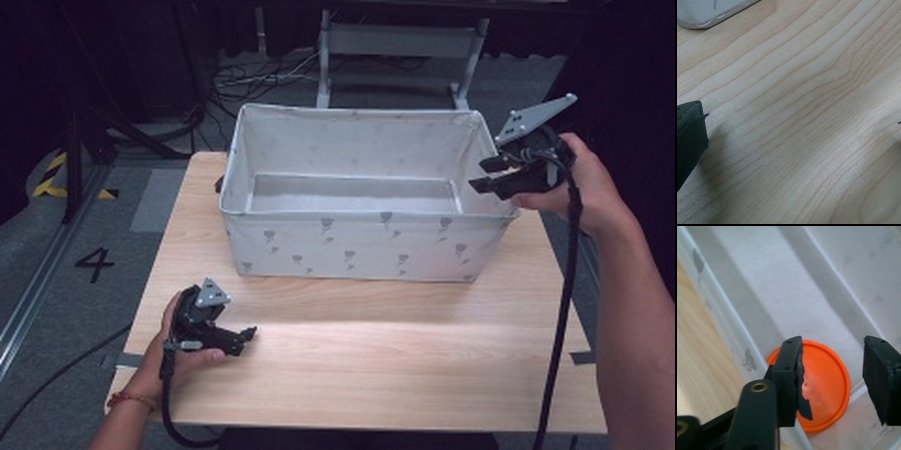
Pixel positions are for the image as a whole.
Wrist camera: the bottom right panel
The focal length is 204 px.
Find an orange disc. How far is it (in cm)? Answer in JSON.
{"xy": [824, 387], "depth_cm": 33.9}
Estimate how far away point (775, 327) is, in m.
0.368
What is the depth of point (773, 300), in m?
0.385
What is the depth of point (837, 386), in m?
0.344
